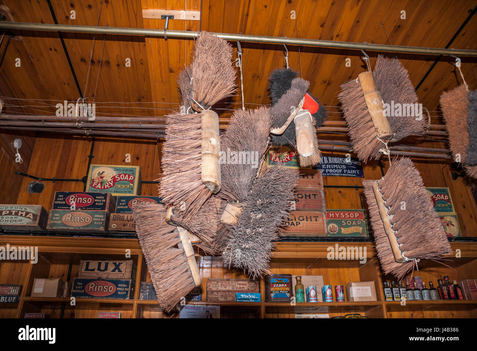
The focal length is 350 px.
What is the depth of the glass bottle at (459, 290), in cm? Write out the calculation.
Endpoints: (455, 280), (461, 299)
Actual size ≈ 19.4 cm
Size in pixels = sqrt((461 - 455)^2 + (299 - 280)^2) = 20 px
Distance = focal length * actual size / size in pixels = 350 * 19.4 / 20 = 339.5 cm
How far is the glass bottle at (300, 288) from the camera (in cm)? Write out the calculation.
Endpoints: (298, 275), (300, 302)
Actual size ≈ 25.1 cm
Size in pixels = sqrt((300 - 298)^2 + (302 - 275)^2) = 27 px
Distance = focal length * actual size / size in pixels = 350 * 25.1 / 27 = 325.4 cm
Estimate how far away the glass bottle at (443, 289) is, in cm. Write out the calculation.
Endpoints: (438, 278), (446, 299)
Actual size ≈ 21.2 cm
Size in pixels = sqrt((446 - 438)^2 + (299 - 278)^2) = 22 px
Distance = focal length * actual size / size in pixels = 350 * 21.2 / 22 = 337.3 cm
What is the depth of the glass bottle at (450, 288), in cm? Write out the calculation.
Endpoints: (446, 275), (454, 299)
Actual size ≈ 24.2 cm
Size in pixels = sqrt((454 - 446)^2 + (299 - 275)^2) = 25 px
Distance = focal length * actual size / size in pixels = 350 * 24.2 / 25 = 338.8 cm
